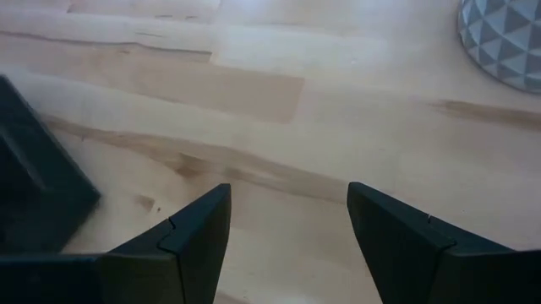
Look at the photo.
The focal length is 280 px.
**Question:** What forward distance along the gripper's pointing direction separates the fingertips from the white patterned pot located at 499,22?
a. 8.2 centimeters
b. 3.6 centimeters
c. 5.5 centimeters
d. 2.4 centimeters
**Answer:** a

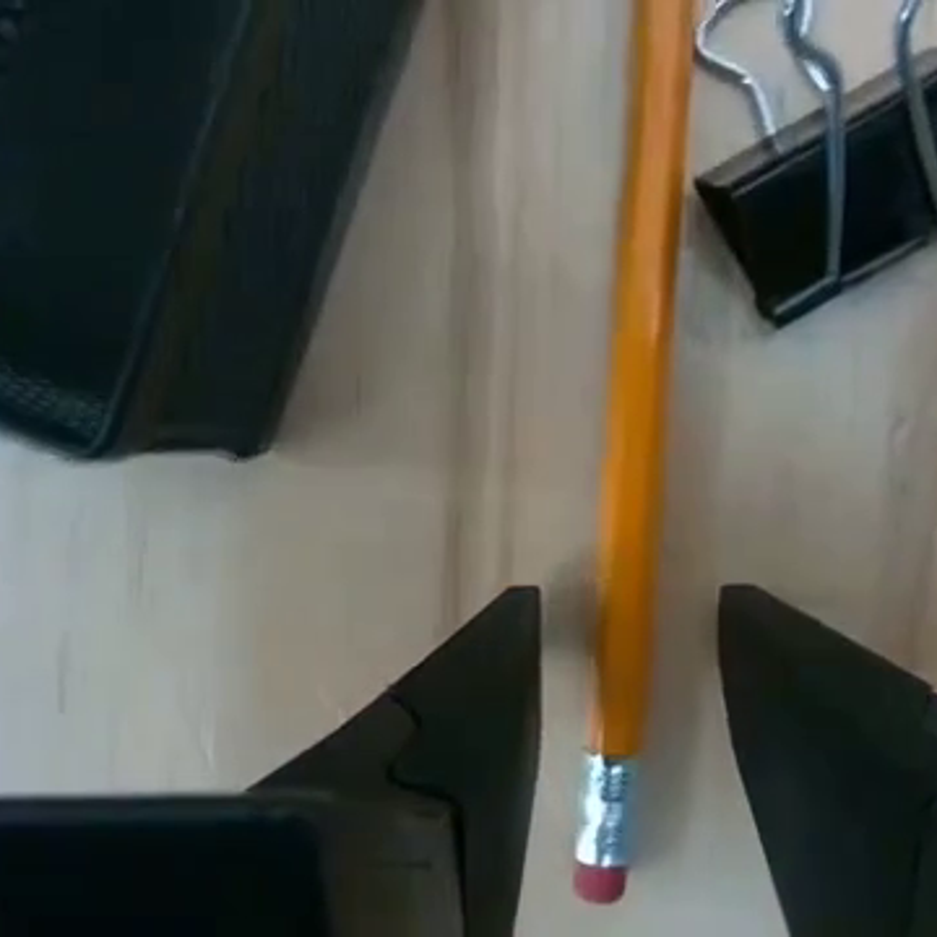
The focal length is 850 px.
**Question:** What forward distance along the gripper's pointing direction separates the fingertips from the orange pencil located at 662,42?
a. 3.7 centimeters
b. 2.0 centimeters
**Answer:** b

